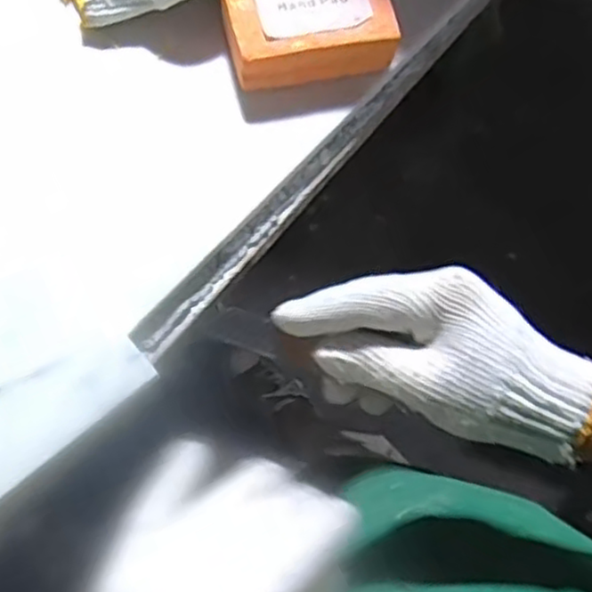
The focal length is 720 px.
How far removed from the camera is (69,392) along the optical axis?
343mm

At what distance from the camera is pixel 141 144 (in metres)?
0.416

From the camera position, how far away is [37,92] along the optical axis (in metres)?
0.422

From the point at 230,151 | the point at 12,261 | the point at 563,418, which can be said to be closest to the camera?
the point at 563,418

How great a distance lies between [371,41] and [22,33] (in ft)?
0.677

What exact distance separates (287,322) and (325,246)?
973 millimetres

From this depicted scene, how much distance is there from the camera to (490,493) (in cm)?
53.5

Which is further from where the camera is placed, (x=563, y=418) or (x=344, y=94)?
(x=344, y=94)

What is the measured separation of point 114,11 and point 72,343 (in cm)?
19.7

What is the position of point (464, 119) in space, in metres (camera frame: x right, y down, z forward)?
(0.308, -0.322, 1.363)

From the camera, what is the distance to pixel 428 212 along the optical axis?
1337mm

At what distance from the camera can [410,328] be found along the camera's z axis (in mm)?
339

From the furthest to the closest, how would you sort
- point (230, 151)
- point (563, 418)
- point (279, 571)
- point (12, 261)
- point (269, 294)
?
point (269, 294) → point (230, 151) → point (12, 261) → point (563, 418) → point (279, 571)

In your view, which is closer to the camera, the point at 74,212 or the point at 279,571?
the point at 279,571

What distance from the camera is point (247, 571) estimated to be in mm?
280

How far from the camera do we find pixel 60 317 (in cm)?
35.9

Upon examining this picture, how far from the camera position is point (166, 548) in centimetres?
28.6

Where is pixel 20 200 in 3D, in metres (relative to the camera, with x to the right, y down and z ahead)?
(-0.153, -0.052, 0.393)

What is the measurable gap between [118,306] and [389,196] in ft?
3.318

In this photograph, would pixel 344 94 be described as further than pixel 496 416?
Yes

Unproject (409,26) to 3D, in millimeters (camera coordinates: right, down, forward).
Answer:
(70, -169, 468)

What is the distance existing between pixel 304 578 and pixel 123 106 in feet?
0.931

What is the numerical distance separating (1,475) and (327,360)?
165mm
